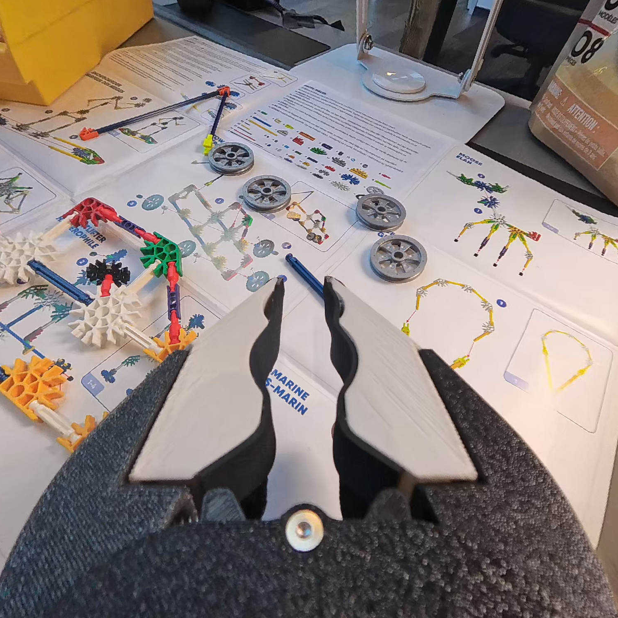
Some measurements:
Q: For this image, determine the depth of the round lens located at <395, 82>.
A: 38.6 centimeters
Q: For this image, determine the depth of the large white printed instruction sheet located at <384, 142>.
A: 33.0 centimeters
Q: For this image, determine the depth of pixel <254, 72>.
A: 39.0 centimeters
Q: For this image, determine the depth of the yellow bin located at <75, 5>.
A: 33.1 centimeters
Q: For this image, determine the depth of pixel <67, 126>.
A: 30.4 centimeters
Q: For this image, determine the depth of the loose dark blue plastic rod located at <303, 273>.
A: 22.2 centimeters
